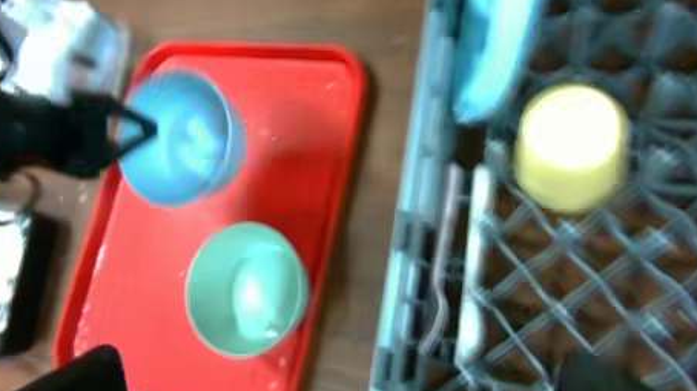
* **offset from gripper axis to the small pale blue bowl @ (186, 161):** 15 cm to the left; 10 cm down.
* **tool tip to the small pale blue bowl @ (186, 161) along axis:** 36 cm.
